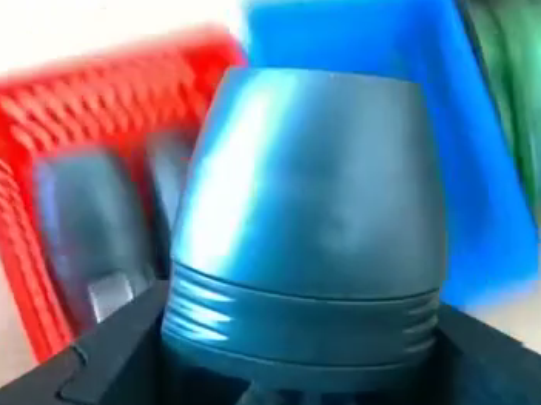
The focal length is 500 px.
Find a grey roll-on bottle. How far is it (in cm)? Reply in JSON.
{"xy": [310, 236], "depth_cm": 6.9}
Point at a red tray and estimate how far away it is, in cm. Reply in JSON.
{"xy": [128, 91], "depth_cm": 23.9}
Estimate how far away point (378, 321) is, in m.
0.071
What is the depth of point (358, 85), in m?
0.072
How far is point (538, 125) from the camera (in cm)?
29.7
